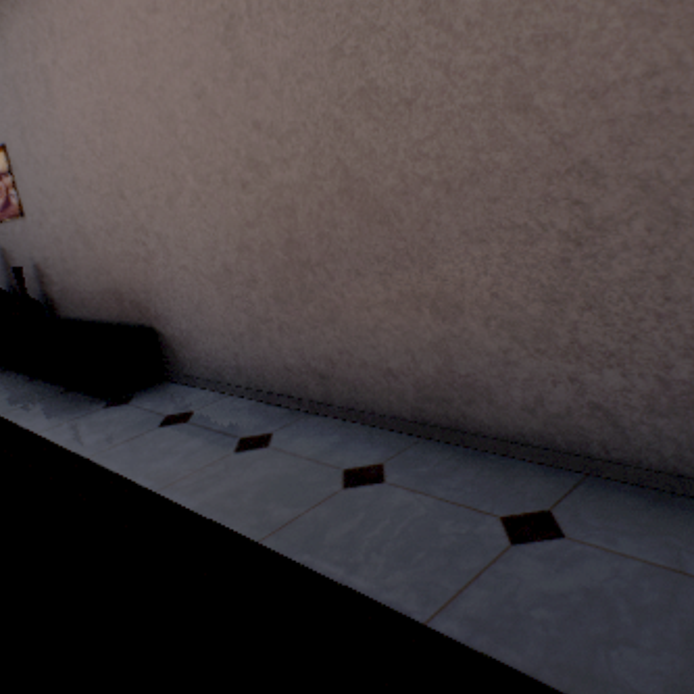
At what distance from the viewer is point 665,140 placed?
189 centimetres

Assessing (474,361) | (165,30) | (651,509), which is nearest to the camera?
(651,509)

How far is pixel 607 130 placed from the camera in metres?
2.00

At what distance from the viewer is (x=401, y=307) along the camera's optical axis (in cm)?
284

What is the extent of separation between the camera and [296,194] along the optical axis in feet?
10.1

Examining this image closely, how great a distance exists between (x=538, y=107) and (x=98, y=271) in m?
3.78

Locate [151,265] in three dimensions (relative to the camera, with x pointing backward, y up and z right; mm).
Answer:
(-4324, 544, -1296)

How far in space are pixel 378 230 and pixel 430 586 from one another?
1.43 m

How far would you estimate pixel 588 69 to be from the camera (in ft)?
6.48

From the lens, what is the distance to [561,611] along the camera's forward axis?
1.80 meters

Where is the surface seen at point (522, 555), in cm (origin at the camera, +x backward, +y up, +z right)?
(-205, -61, 52)

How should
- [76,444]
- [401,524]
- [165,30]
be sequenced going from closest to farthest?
[401,524] < [165,30] < [76,444]

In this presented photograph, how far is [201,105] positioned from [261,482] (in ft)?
6.44

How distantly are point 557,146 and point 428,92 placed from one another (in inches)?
21.6

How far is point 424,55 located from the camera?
236 cm

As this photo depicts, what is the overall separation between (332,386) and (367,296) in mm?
592

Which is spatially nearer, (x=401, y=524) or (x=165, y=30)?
(x=401, y=524)

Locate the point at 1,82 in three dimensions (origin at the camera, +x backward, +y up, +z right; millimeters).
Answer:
(-5221, 2173, -2839)

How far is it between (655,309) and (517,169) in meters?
0.63

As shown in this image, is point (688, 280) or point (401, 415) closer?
point (688, 280)

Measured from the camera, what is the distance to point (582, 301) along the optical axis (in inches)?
88.3

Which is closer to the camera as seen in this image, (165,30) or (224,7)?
(224,7)

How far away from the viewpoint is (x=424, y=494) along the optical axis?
250 cm
